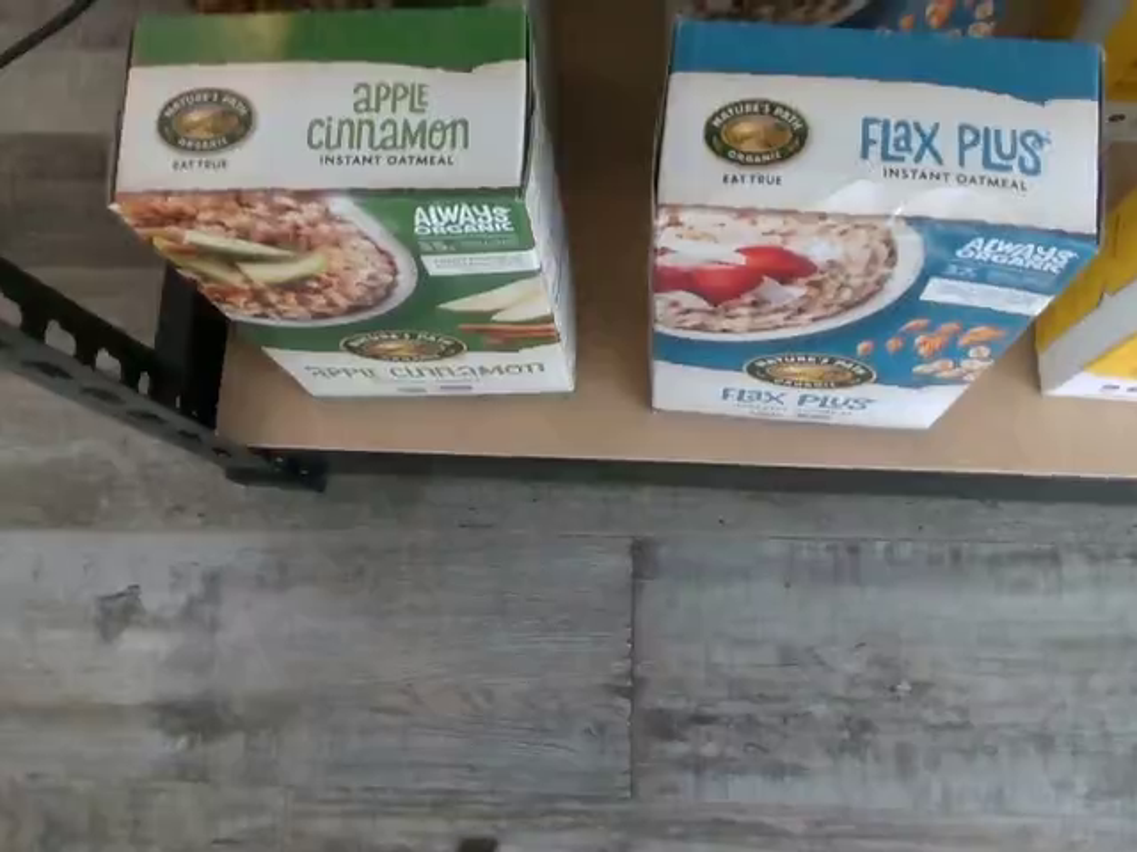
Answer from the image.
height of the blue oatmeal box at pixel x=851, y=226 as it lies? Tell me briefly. It stands 0.205m high.
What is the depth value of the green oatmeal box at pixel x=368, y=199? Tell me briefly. Approximately 0.312m.
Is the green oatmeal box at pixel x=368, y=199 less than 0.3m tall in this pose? Yes.
